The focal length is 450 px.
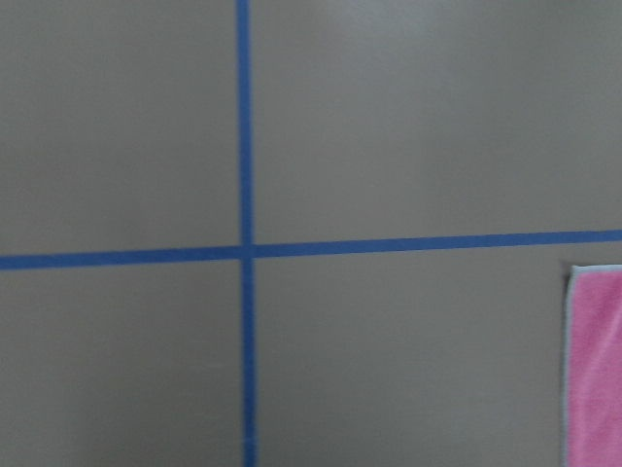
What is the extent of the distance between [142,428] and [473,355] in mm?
258

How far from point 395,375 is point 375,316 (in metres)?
0.048

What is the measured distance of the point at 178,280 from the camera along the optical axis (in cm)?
32.3

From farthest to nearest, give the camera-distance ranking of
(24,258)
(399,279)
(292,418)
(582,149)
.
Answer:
1. (582,149)
2. (399,279)
3. (292,418)
4. (24,258)

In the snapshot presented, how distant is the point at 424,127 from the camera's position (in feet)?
1.203

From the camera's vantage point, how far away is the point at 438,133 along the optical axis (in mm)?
369

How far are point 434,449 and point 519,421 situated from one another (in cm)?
7.8

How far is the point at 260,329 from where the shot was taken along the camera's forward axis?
13.13 inches

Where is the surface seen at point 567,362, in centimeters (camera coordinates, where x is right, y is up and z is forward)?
(21.8, -10.8, 38.2)

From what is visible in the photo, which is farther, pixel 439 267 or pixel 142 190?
pixel 439 267

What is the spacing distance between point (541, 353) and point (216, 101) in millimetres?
334

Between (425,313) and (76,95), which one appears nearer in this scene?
(76,95)

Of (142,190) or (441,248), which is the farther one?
(441,248)

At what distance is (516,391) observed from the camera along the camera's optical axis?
373mm

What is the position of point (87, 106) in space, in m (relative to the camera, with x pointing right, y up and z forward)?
(-0.156, 0.090, 0.315)

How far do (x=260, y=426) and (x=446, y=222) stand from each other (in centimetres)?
21.4

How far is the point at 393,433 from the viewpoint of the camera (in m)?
0.351

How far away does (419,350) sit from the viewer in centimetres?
35.8

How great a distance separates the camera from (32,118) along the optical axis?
307 millimetres

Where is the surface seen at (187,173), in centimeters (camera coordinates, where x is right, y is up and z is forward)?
(-9.0, 4.5, 32.7)

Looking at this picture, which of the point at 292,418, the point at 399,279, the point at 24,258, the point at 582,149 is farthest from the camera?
the point at 582,149

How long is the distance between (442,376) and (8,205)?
341 mm

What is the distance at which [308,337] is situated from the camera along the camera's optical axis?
1.116 feet
